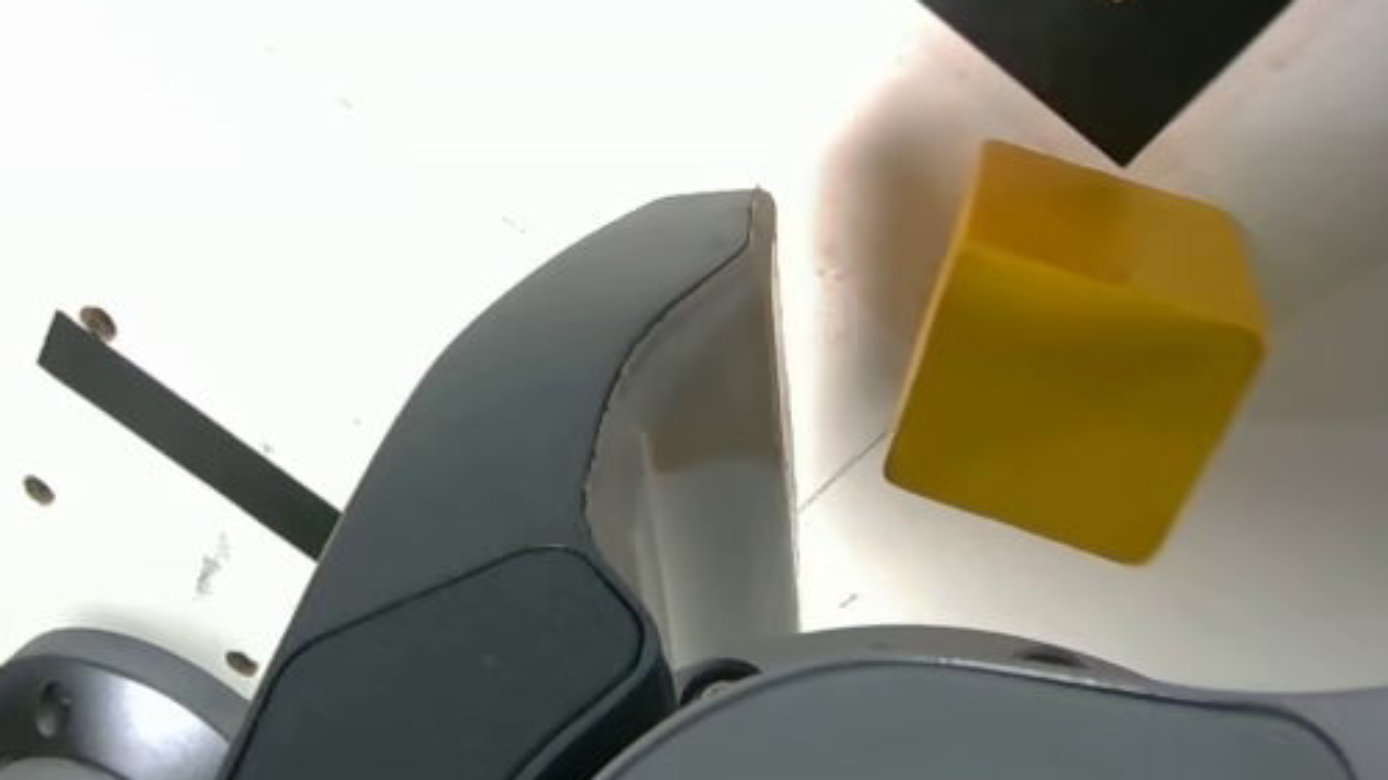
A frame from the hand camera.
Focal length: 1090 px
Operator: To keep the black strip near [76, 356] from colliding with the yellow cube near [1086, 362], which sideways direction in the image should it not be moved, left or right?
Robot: right
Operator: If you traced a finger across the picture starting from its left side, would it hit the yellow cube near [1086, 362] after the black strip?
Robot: yes
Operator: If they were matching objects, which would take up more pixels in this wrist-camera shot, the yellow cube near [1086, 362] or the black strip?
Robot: the yellow cube
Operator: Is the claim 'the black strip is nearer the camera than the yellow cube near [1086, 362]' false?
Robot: yes
